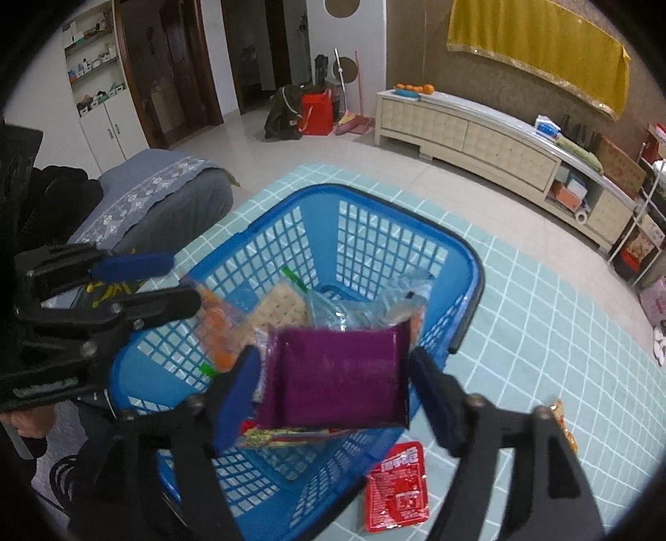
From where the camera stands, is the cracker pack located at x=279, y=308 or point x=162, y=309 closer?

point x=162, y=309

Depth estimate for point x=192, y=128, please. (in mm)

2181 mm

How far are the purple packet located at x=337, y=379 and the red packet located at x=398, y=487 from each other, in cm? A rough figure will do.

15 cm

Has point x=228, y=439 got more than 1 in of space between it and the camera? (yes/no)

yes

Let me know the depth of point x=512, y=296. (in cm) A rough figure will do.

28 cm

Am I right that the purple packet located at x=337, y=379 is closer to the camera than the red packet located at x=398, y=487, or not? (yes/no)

yes

